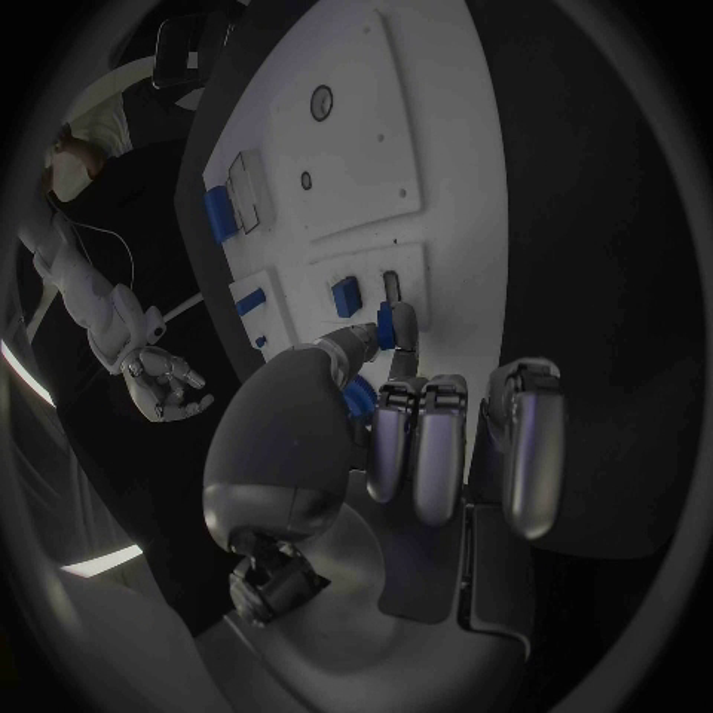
- the point at <425, 363> camera range (mm): 164
- camera depth of the white task board at <363, 134> (mm): 97
